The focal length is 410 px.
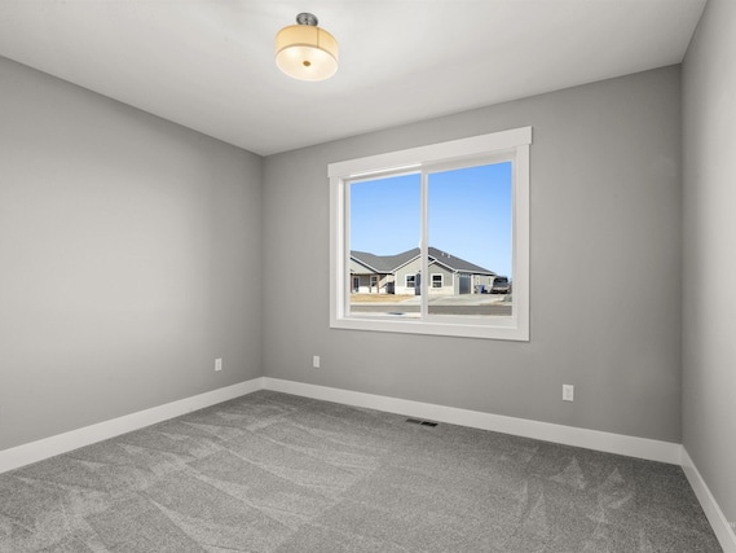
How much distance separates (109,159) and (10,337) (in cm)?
141

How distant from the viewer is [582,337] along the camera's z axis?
9.52 feet

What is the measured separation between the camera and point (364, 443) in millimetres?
3009

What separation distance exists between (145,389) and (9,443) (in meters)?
0.91

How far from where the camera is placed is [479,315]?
3.48 m

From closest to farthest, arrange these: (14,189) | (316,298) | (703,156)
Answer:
(703,156), (14,189), (316,298)

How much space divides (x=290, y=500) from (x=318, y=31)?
2493 mm

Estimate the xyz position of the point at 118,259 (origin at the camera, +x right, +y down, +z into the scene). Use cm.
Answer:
(-194, -13, 323)

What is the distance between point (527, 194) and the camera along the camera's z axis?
310cm

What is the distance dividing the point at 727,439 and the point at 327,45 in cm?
266

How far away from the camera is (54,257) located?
2.84 m

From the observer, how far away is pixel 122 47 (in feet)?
8.26

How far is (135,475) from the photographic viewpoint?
251 centimetres

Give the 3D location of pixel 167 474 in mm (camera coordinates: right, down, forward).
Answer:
(-1223, 1210, 2531)

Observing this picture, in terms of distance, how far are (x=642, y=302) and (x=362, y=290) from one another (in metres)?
2.40

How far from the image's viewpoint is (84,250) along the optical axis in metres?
3.01

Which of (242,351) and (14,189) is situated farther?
(242,351)

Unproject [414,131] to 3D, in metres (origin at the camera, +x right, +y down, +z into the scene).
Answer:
(0.42, -1.29, 3.64)

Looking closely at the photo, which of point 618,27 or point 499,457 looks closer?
point 618,27

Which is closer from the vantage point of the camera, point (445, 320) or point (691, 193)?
point (691, 193)

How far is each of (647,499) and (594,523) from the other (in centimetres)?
44

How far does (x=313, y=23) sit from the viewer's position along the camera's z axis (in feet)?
7.30

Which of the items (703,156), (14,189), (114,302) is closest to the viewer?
(703,156)
